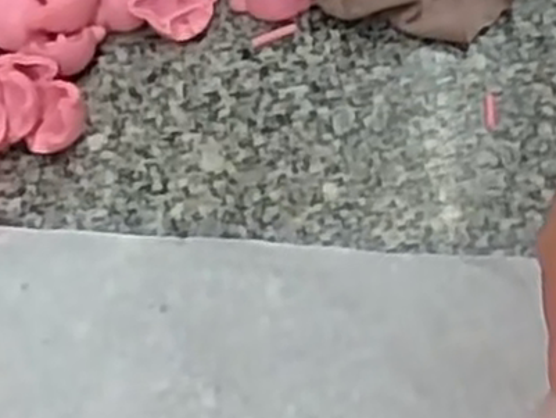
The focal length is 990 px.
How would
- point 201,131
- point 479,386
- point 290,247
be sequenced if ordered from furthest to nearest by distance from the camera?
point 201,131
point 290,247
point 479,386

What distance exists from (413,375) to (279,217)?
82 millimetres

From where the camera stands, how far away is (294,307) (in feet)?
1.182

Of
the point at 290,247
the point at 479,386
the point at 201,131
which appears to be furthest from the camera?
the point at 201,131

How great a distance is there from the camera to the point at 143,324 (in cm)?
36.1

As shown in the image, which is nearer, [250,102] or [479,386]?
[479,386]

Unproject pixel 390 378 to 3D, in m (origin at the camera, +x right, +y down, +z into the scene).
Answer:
(0.039, 0.059, 0.343)

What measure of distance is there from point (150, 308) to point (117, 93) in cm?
10.6

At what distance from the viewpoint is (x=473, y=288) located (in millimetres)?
358

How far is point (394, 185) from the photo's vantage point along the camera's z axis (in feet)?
1.265

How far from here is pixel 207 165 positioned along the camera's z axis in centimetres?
39.9

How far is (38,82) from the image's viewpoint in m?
0.407

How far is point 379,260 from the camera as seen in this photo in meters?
0.368

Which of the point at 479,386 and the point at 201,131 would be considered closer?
the point at 479,386

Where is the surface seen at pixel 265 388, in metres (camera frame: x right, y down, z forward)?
(-0.004, 0.062, 0.345)

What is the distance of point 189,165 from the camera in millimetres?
399

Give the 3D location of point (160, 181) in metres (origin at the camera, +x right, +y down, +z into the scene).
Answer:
(-0.046, -0.011, 0.396)

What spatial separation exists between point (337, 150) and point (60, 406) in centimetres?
14.3

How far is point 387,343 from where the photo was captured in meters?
0.351

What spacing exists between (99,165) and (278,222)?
0.078 meters

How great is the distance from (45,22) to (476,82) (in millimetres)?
180

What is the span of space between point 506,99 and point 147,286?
16.4cm

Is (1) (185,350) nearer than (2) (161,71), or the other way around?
(1) (185,350)
